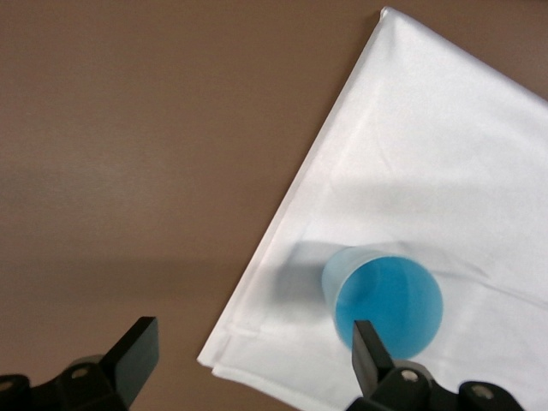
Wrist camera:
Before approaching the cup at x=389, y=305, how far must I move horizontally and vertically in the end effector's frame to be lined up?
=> Right by 10.6 cm, down by 3.0 cm.
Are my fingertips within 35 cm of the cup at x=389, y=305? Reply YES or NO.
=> YES.
